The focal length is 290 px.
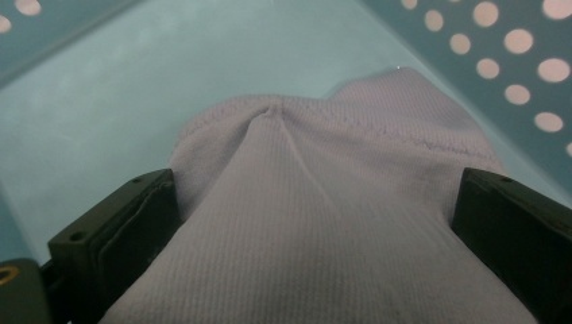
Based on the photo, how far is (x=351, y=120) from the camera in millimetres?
116

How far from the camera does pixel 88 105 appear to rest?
142 mm

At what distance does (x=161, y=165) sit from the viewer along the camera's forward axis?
130 mm

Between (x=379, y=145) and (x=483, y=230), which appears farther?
(x=379, y=145)

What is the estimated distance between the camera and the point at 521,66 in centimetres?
10.7

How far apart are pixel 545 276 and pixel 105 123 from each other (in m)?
0.167

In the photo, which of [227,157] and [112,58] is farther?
[112,58]

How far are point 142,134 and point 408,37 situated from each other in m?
0.135

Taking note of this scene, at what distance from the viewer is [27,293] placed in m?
0.050

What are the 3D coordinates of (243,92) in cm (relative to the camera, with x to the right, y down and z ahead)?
(-2.1, -3.4, 14.2)

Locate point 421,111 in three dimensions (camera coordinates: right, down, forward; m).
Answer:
(0.055, -0.021, 0.118)

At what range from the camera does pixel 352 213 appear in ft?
0.333

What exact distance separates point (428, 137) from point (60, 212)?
0.513 feet

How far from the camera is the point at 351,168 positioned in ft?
0.372

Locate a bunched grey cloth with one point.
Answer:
(324, 223)

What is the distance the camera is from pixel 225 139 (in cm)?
11.5

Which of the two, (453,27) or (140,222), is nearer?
(140,222)
